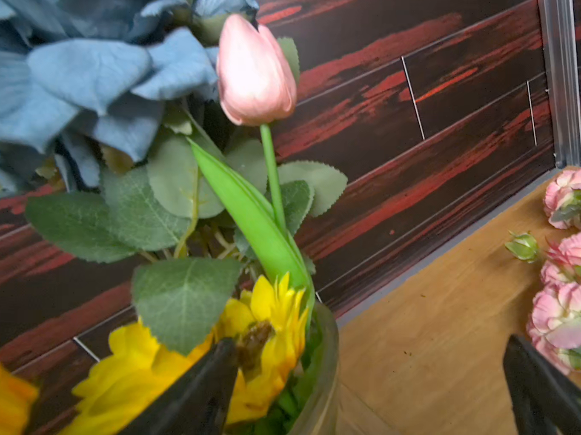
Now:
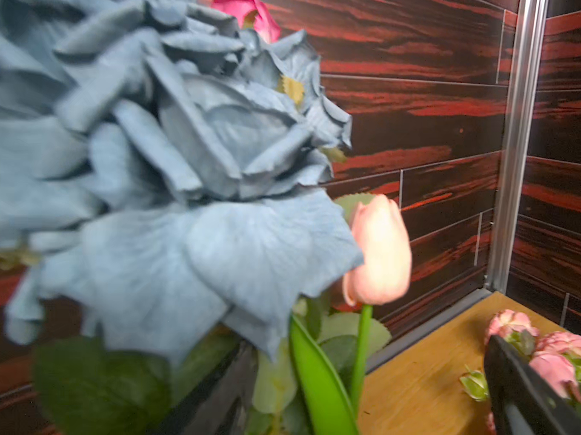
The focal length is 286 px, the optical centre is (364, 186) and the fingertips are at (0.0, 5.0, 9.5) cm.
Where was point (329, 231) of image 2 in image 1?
[175, 51]
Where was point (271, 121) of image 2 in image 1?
out of view
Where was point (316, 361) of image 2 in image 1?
[219, 173]
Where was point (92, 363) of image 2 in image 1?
[71, 207]
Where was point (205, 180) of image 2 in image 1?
[20, 11]
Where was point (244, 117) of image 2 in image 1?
out of view
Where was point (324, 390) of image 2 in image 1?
[235, 197]
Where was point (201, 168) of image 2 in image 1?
[13, 2]
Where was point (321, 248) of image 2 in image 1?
[160, 62]
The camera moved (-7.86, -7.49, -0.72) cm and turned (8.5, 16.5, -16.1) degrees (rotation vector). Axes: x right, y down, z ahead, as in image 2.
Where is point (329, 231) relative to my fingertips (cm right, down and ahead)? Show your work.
In image 1: (175, 51)
Lens distortion: small
Without the rotation = (175, 51) rotated by (-8.5, -16.5, 16.1) degrees = (103, 8)
Disparity in x = 103 - 329 = -226 px
Pixels from centre = 103 - 364 = -261 px
Depth = (focal length · move right - pixels from centre · move ahead) / disparity = (286 · (-7.86) - (-261) · (-0.72)) / (-226) = (-2247.96 - 187.92) / (-226) = -2435.88 / (-226) = 10.8 cm
Right of the camera = (x - centre x) · depth / focal length = (329 - 364) · 10.8 / 286 = -1.3 cm
Down from the camera = (y - centre y) · depth / focal length = (231 - 186) · 10.8 / 286 = 1.7 cm
Offset = (right, down, depth) - fingertips = (-1.3, 1.7, 10.8) - (0.0, 5.0, 9.5) = (-1.3, -3.3, 1.3) cm
Would closing now pinch that exact spot? no
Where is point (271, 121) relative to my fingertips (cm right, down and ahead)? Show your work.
In image 1: out of view, so can't triangulate
Depth by eye ≈ 8.6 cm
Right of the camera ≈ -2.8 cm
Down from the camera ≈ -1.8 cm
Offset = (right, down, depth) - fingertips = (-2.8, -1.8, 8.6) - (0.0, 5.0, 9.5) = (-2.8, -6.8, -0.9) cm
Would closing now pinch that exact spot? no
